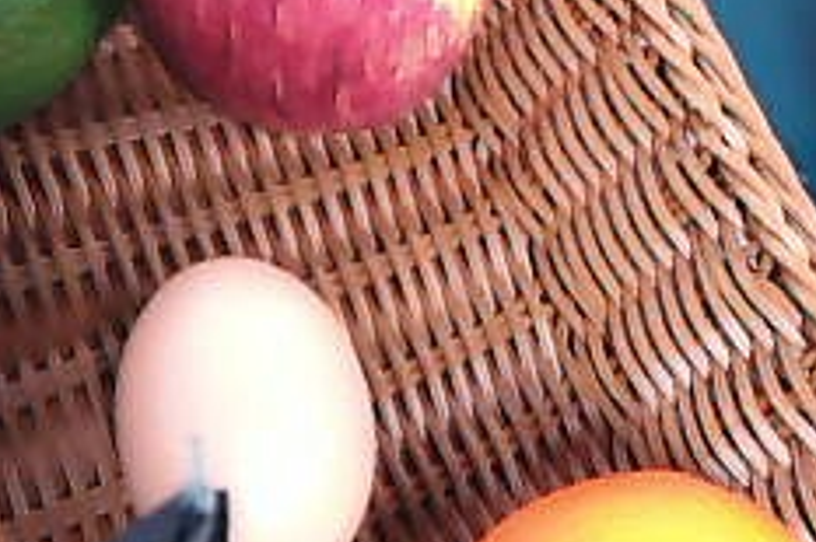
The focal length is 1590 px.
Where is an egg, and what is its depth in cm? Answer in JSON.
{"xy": [239, 375], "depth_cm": 26.7}
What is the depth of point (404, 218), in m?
0.331
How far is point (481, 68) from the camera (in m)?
0.341
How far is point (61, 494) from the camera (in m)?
0.296
